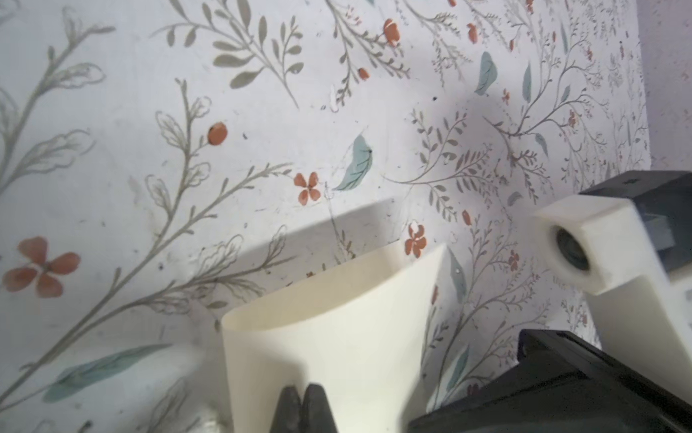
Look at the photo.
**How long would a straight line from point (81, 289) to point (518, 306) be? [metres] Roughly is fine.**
I get 0.25 metres.

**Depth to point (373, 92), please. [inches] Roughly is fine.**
Its depth is about 6 inches.

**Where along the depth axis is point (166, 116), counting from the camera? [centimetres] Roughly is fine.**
I'd estimate 9 centimetres.

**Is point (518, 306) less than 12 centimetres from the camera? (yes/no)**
No.

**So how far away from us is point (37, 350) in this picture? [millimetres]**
Close to 72 millimetres.

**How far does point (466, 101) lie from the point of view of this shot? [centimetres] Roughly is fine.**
The depth is 21 centimetres.

